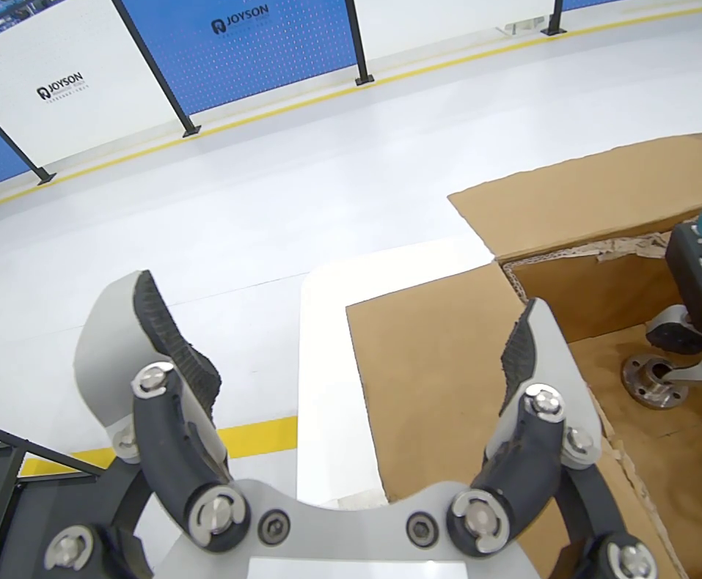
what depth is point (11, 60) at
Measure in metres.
It's 2.26 m away.
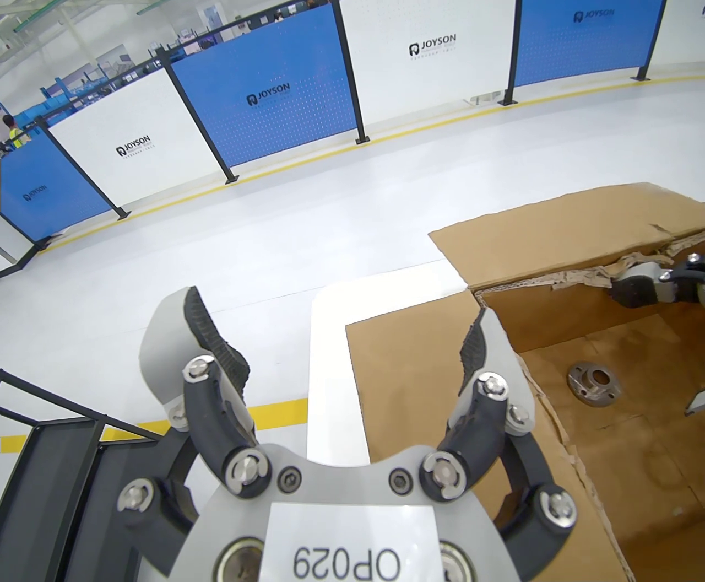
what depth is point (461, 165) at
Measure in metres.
It's 1.92 m away.
